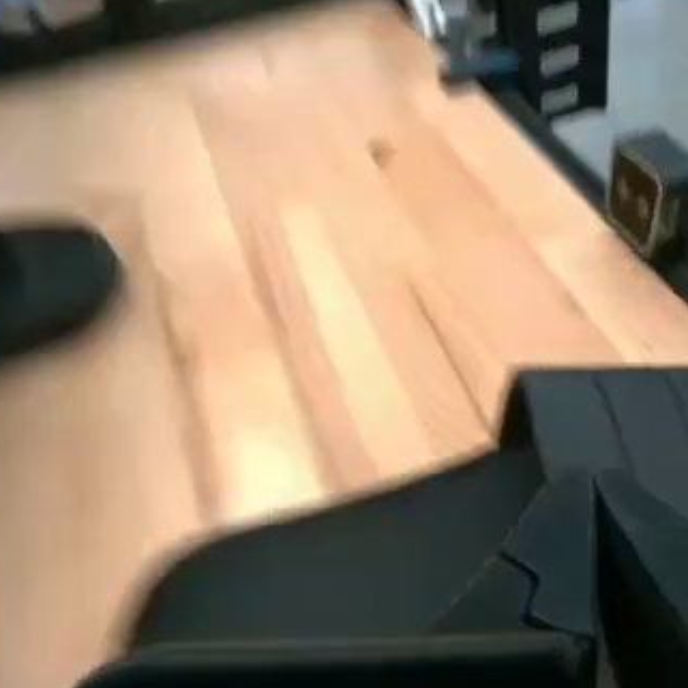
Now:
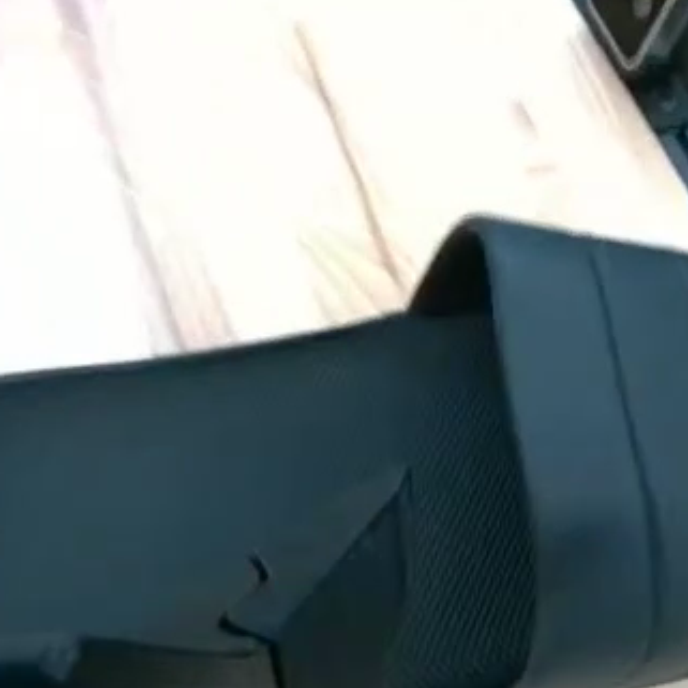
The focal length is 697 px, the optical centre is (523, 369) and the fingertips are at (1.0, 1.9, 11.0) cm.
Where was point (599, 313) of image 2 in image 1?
[605, 415]
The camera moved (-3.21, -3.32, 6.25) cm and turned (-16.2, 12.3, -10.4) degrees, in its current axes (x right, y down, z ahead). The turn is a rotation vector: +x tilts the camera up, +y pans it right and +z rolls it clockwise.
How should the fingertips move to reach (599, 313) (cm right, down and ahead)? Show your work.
In image 1: (605, 415)
Lens distortion: small
Without the rotation = (605, 415) rotated by (16.2, -12.3, 10.4) degrees = (463, 216)
Disparity in x = 463 - 599 = -136 px
Pixels from centre = 463 - 523 = -60 px
Depth = (focal length × move right - pixels from centre × move ahead) / disparity = (697 × (-3.21) - (-60) × 6.25) / (-136) = (-2237.37 - (-375)) / (-136) = -1862.37 / (-136) = 13.7 cm
Right of the camera = (x - centre x) × depth / focal length = (599 - 523) × 13.7 / 697 = 1.5 cm
Down from the camera = (y - centre y) × depth / focal length = (313 - 369) × 13.7 / 697 = -1.1 cm
Offset = (right, down, depth) - fingertips = (1.5, -1.1, 13.7) - (1.0, 1.9, 11.0) = (0.5, -3.0, 2.7) cm
Would closing now pinch that exact spot? no
